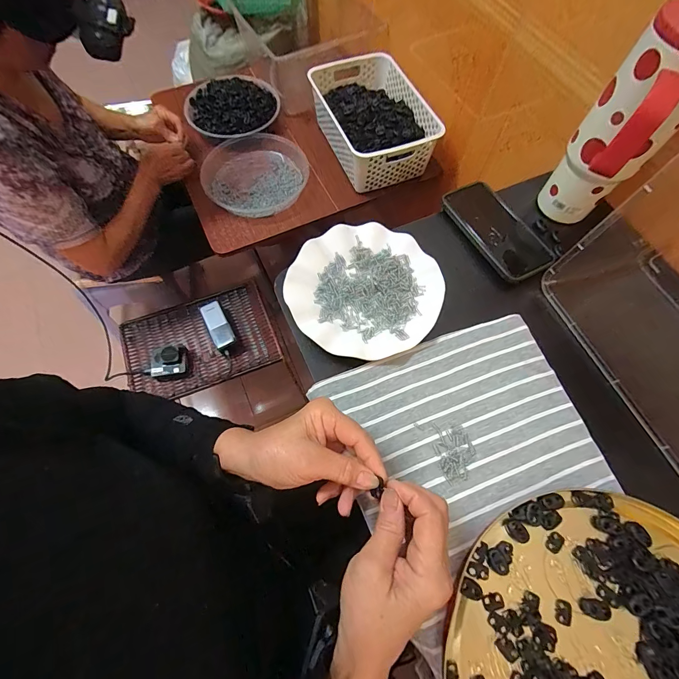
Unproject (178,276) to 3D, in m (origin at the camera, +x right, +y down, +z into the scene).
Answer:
(-0.624, -0.244, 1.304)

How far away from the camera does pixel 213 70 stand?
1.198 meters

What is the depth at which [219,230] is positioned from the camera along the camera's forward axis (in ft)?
2.447

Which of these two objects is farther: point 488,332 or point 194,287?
point 194,287

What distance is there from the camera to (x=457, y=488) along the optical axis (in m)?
0.341

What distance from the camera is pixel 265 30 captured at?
1.085m

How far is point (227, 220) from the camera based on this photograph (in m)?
0.767

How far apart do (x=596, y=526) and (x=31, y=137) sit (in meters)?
0.971

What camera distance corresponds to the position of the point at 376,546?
0.244 metres

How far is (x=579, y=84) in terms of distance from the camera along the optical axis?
48.7 centimetres

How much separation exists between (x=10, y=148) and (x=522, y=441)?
852 millimetres

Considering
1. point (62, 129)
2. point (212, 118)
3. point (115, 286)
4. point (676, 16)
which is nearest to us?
point (676, 16)

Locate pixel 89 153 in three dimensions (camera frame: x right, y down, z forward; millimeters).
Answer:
(-521, -388, 701)

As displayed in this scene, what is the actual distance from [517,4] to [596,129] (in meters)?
0.303

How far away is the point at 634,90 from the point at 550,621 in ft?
1.670

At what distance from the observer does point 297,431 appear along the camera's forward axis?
10.88 inches

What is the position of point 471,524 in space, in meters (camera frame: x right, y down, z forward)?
(0.128, 0.180, 0.327)

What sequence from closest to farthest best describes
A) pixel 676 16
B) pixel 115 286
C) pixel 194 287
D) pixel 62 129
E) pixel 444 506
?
pixel 444 506 < pixel 676 16 < pixel 62 129 < pixel 115 286 < pixel 194 287

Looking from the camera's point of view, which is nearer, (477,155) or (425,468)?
(425,468)

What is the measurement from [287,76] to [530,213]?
705 millimetres

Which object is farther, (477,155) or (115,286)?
(115,286)

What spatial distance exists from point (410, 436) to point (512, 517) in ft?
0.395

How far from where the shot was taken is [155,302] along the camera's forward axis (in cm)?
102.8
